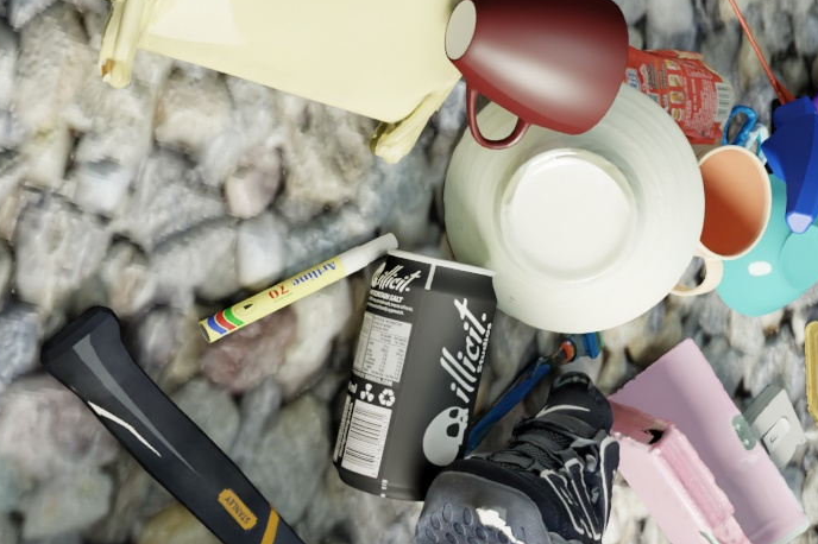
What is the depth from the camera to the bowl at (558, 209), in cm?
70.7
